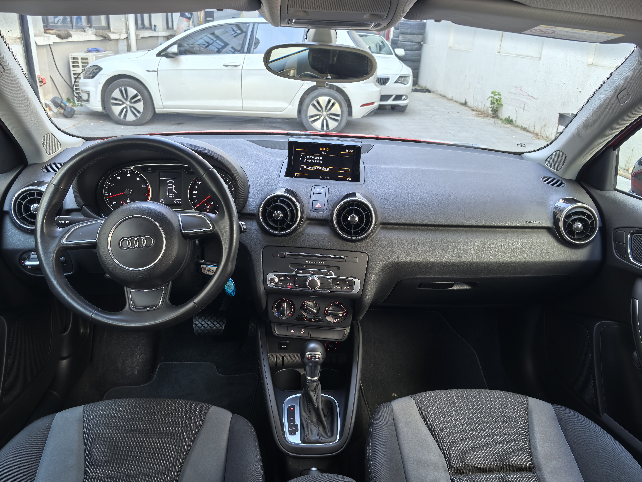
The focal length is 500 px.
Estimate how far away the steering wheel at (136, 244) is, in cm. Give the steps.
Endpoints: (35, 229), (239, 230)
Real span: about 39.4 cm
Span in the image = sqrt((239 - 35)^2 + (230 - 229)^2) = 204 px
Distance from the camera = focal length * real span / span in the image = 500 * 39.4 / 204 = 96.6 cm
